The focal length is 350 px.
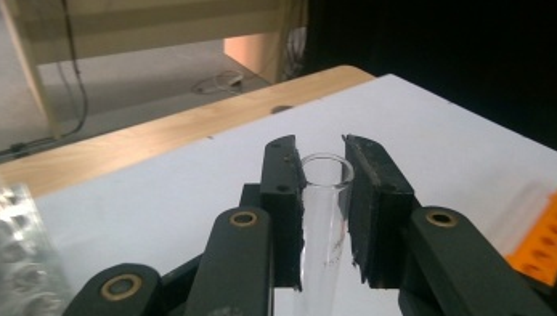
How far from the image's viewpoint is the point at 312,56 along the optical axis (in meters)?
1.567

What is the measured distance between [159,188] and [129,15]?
130.8cm

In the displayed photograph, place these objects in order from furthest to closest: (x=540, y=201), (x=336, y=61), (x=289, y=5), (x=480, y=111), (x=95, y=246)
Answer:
(x=289, y=5)
(x=336, y=61)
(x=480, y=111)
(x=540, y=201)
(x=95, y=246)

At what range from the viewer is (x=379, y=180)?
8.1cm

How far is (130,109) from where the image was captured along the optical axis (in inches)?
68.12

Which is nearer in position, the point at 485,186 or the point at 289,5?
the point at 485,186

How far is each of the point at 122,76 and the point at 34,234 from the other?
2011mm

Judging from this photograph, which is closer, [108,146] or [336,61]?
[108,146]

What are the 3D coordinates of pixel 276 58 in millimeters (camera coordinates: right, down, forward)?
(-8, -559, 1961)

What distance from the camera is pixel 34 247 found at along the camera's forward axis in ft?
0.686

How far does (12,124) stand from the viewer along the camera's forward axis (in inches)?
62.43

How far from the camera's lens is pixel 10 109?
1678 millimetres

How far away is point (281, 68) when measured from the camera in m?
2.011

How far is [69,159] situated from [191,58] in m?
2.012

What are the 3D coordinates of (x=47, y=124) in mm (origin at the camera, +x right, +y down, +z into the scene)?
(-1059, -155, 1609)

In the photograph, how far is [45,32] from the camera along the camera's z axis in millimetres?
1279

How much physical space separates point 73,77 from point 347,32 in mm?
1166

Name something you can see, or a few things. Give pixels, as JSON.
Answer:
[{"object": "glass test tube", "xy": [323, 233]}]
